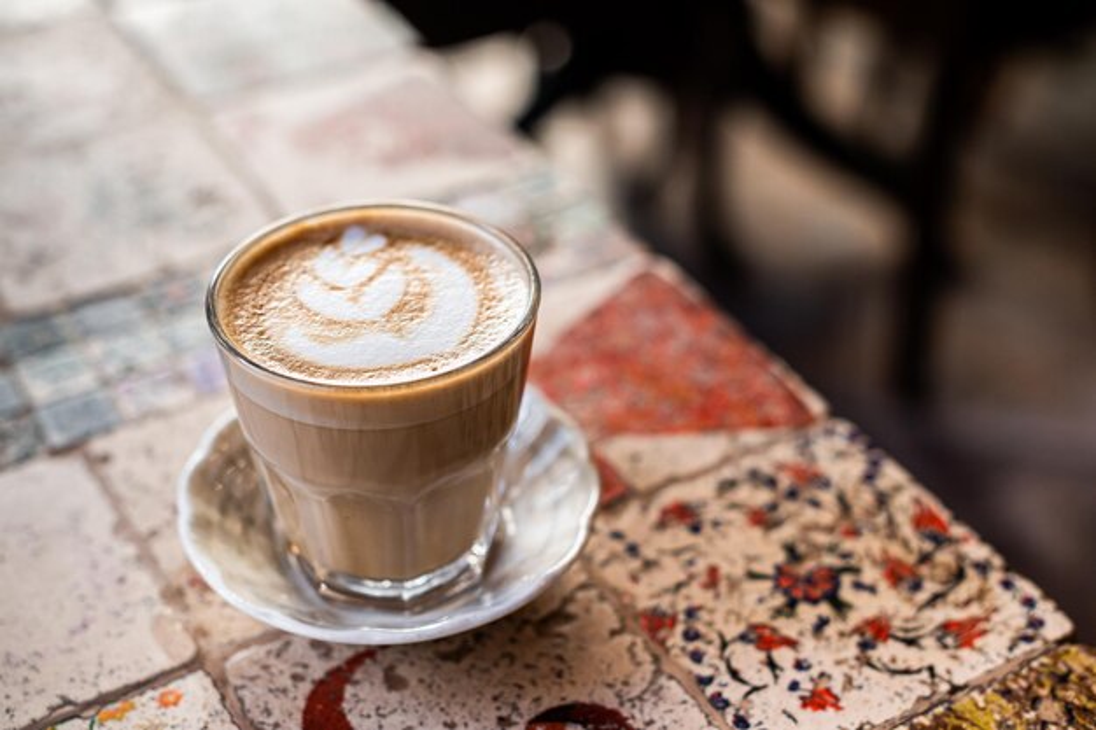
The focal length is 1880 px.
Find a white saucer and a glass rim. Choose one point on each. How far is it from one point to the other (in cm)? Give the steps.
White saucer: pixel (305, 611), depth ≈ 51.4 cm
Glass rim: pixel (356, 207), depth ≈ 54.8 cm
Gap across the image ≈ 11.4 cm
Depth gap = 54.8 - 51.4 = 3.4 cm
Distance = √(gap across the image² + depth gap²) = √(11.4² + 3.4²) = 11.9 cm
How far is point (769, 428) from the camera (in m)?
0.609
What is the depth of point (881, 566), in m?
0.557
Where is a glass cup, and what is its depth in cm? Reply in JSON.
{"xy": [386, 438], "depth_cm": 49.4}
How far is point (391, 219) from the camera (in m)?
0.549
